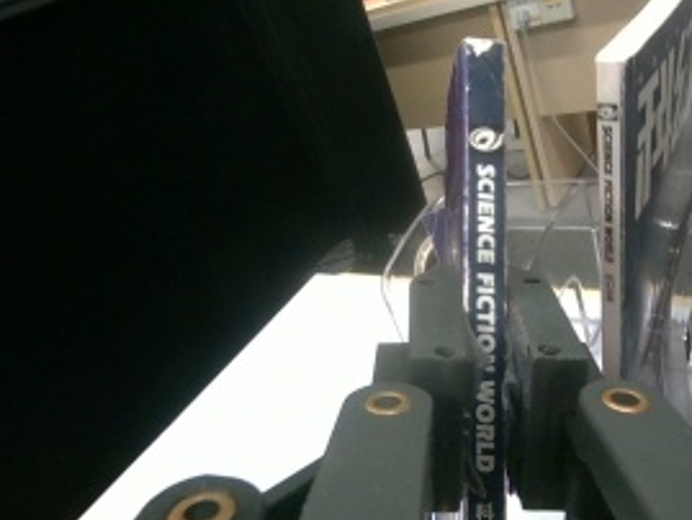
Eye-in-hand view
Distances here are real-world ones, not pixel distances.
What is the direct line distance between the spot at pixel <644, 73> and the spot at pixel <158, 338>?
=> About 1.41 m.
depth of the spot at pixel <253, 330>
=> 1.65 m from the camera.
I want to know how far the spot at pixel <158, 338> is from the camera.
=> Somewhere near 1.42 m.
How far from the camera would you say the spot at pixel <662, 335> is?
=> The camera is 0.24 m from the spot at pixel <662, 335>.
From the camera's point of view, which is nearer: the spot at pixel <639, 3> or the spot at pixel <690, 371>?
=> It looks like the spot at pixel <690, 371> is nearer.
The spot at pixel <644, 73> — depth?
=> 0.14 m.
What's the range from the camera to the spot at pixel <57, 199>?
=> About 1.23 m.
